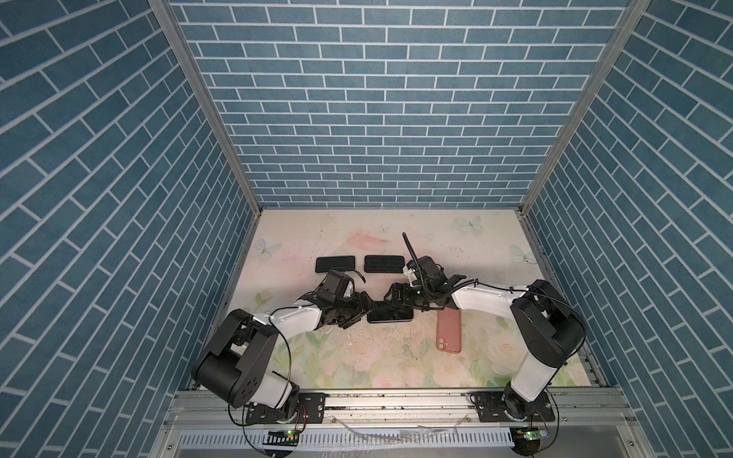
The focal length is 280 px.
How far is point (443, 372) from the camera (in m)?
0.817
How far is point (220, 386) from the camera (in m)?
0.431
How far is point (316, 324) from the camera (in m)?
0.644
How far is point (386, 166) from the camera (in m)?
1.104
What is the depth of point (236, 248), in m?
1.106
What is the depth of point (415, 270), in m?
0.758
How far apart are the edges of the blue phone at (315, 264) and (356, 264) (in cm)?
15.5
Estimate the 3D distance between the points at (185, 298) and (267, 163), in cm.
55.3
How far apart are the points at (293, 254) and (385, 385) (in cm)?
57.2
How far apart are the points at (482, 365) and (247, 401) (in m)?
0.650
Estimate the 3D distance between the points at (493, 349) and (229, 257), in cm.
97.7
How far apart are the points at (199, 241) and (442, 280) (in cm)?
74.7
